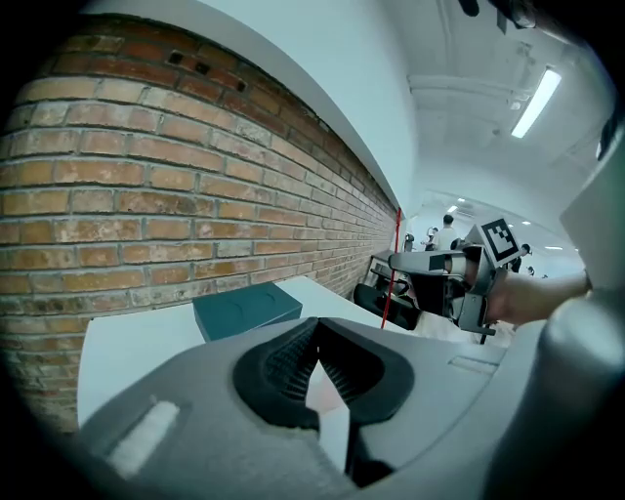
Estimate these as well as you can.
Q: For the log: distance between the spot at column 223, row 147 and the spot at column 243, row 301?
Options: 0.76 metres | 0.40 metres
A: 0.40 metres
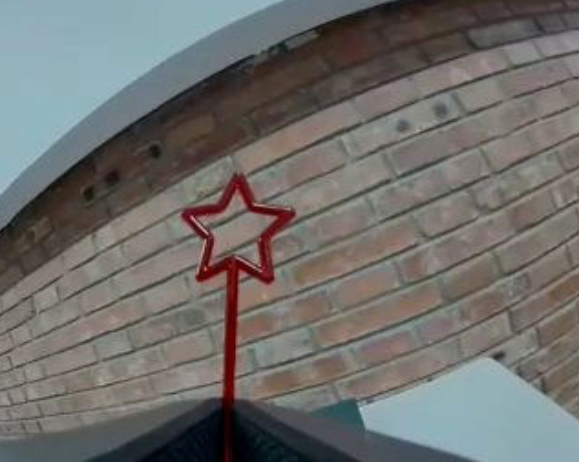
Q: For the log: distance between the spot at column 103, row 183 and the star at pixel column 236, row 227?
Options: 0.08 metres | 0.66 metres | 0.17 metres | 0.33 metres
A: 0.33 metres
